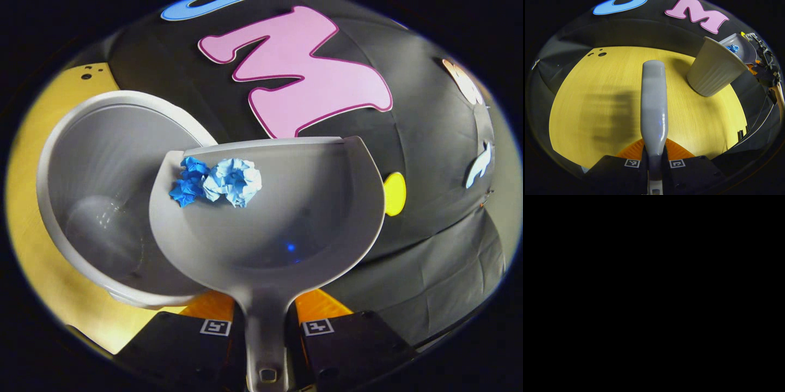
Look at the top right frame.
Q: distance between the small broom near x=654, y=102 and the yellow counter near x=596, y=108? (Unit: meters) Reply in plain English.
The real-world distance between the small broom near x=654, y=102 and the yellow counter near x=596, y=108 is approximately 0.213 meters.
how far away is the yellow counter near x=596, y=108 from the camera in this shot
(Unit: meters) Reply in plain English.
From the viewpoint of this photo, the yellow counter near x=596, y=108 is 0.220 meters away.
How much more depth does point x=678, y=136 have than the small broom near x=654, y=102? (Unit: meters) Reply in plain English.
Point x=678, y=136 is more remote from the camera than the small broom near x=654, y=102 by 0.120 meters.
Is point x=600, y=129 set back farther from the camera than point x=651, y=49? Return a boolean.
False
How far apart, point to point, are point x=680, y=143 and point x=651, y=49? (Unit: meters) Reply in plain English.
Point x=680, y=143 and point x=651, y=49 sit about 0.584 meters from each other.
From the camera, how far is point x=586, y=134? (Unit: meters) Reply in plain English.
Along the camera's viewing axis, point x=586, y=134 is 0.167 meters out.
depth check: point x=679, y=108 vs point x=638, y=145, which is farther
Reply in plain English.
When point x=679, y=108 and point x=638, y=145 are compared by camera distance, the farther is point x=679, y=108.
